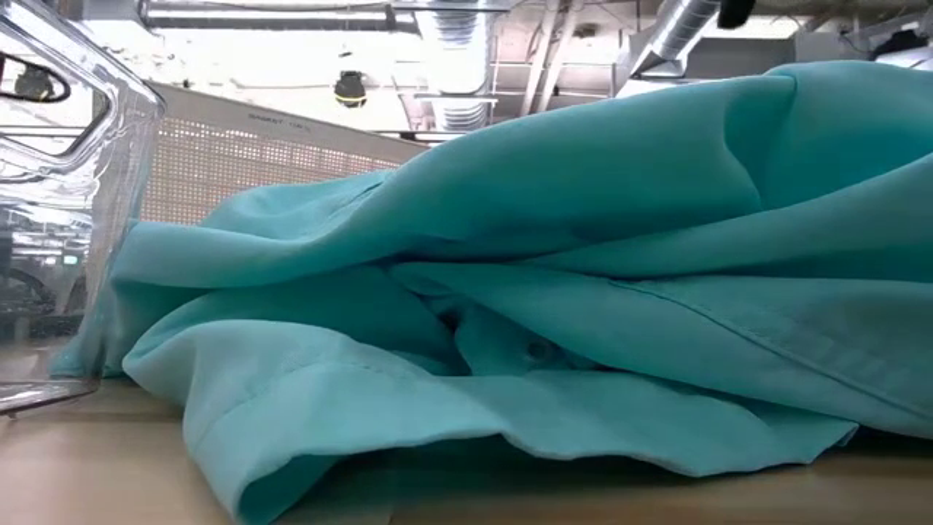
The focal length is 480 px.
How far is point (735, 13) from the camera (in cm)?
46.7
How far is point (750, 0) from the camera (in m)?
0.455
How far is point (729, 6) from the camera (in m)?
0.463
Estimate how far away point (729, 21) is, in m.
0.475
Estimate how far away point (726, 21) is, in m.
0.476
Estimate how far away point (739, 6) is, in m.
0.460
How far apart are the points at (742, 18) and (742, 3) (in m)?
0.018
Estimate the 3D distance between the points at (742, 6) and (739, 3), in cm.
0.4
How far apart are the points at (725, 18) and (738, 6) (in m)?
0.015
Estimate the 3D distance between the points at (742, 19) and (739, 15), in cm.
0.9
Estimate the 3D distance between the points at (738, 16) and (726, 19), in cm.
1.0
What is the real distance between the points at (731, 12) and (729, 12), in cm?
0.1
